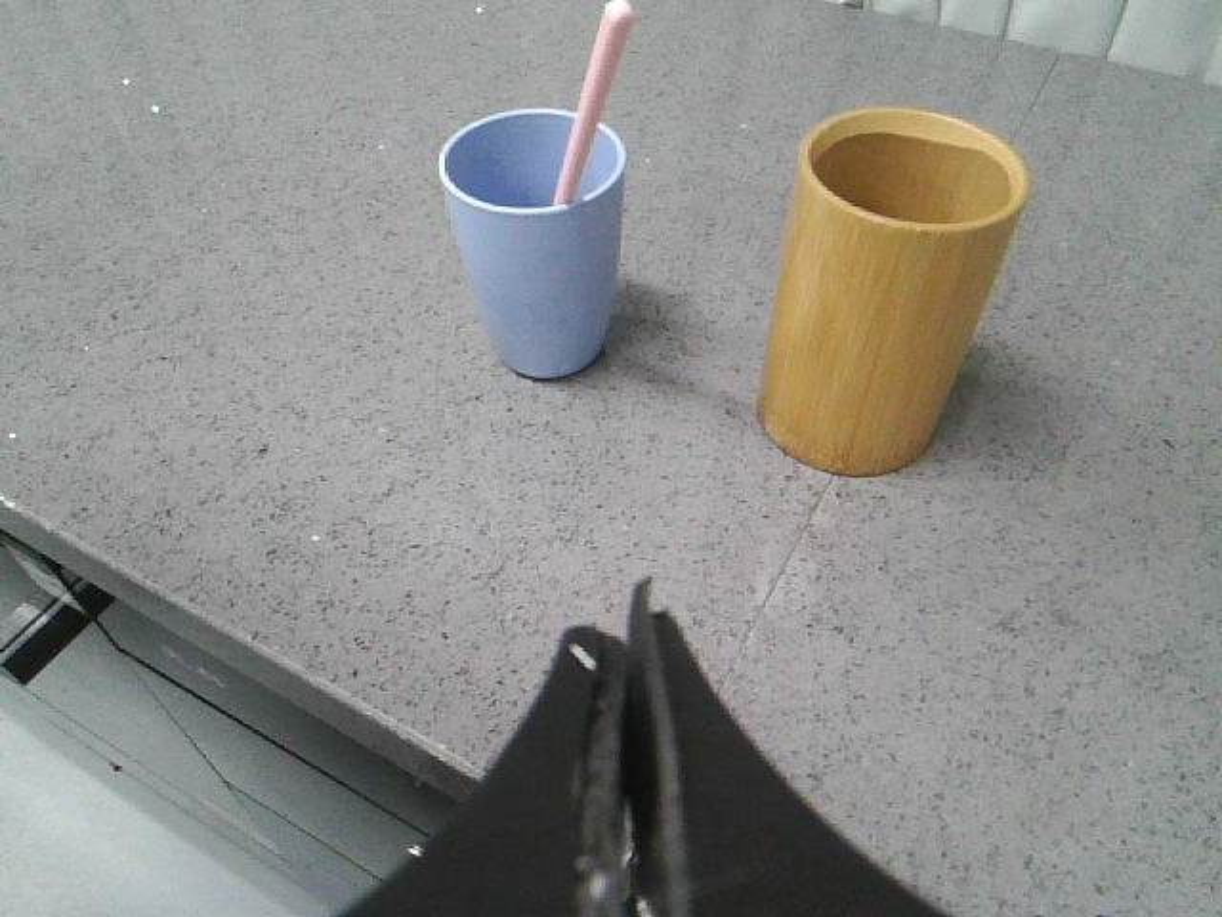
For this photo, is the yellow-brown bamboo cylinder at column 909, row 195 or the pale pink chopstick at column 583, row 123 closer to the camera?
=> The pale pink chopstick is in front.
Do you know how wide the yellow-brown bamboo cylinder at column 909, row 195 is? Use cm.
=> Probably around 7.7 centimeters.
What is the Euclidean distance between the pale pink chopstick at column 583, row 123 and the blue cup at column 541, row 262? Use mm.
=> Close to 74 millimeters.
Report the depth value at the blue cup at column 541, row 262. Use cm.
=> I'd say 38.6 centimeters.
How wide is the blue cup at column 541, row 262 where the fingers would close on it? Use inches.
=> 2.7 inches
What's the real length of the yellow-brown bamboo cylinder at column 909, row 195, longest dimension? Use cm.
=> I'd guess 14.8 centimeters.
